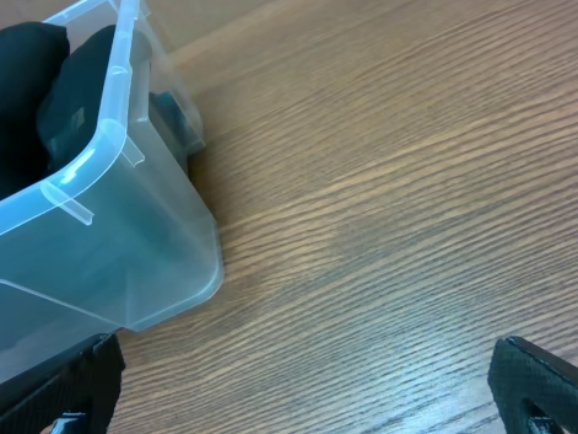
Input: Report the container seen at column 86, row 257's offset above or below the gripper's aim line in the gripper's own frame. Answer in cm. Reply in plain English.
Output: Move the gripper 4 cm down.
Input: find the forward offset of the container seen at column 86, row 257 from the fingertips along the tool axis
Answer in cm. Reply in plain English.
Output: Roughly 11 cm.
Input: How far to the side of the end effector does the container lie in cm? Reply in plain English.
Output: 12 cm to the left, more or less.
